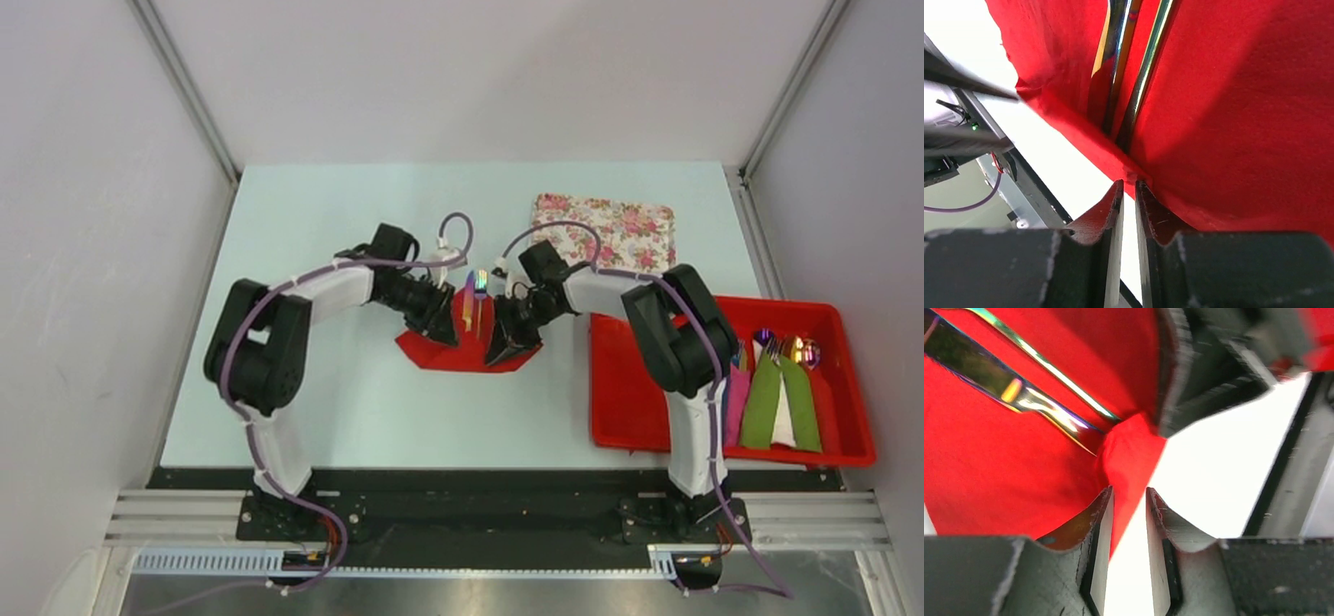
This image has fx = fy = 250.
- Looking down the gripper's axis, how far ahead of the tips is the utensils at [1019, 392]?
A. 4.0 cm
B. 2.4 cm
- A. 4.0 cm
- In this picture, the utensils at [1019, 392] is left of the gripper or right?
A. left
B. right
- A. left
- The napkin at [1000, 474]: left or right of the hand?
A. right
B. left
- B. left
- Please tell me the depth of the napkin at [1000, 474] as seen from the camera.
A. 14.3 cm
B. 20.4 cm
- A. 14.3 cm
